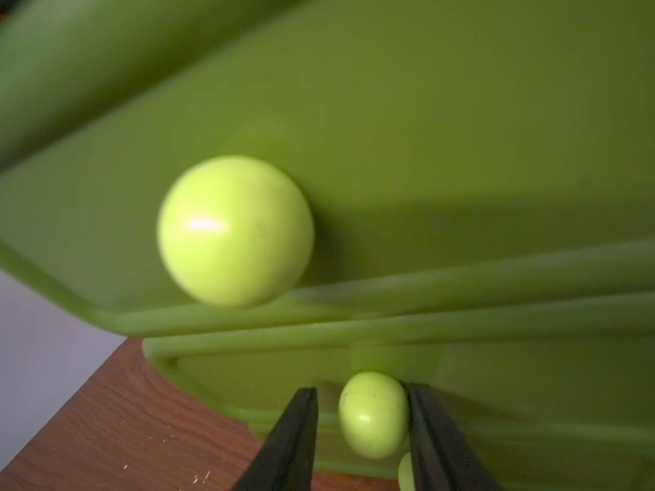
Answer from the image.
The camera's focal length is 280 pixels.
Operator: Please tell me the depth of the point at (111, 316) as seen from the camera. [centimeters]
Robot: 9.9 centimeters
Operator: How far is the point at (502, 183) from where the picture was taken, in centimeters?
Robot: 4.7 centimeters
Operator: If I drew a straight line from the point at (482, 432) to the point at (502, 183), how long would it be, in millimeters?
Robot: 91 millimeters
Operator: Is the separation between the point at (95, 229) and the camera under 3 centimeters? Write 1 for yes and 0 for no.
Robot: 0
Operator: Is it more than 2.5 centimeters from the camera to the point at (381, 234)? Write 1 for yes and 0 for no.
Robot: 1
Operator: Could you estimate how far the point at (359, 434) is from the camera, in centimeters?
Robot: 8.4 centimeters
